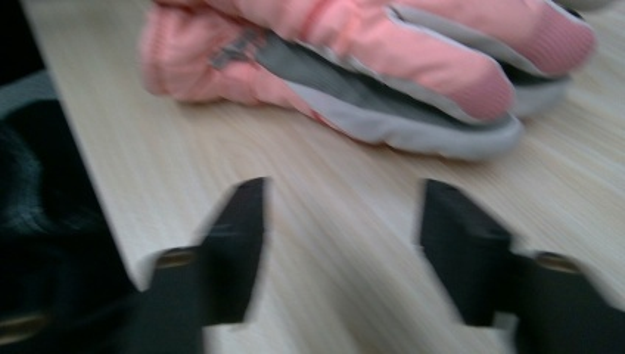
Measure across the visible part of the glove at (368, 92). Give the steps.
True size ≈ 18.1 cm
Endpoints: (140, 41), (520, 126)
Apparent size = √((520 − 140)² + (126 − 41)²) = 389 px
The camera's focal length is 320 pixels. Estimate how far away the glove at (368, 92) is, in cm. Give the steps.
Depth = focal length × true size / apparent size = 320 × 18.1 / 389 = 14.9 cm
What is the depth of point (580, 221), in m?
0.13
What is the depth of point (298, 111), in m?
0.18
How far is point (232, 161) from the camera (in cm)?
17.2
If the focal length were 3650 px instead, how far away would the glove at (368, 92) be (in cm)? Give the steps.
Depth = focal length × true size / apparent size = 3650 × 18.1 / 389 = 169.8 cm
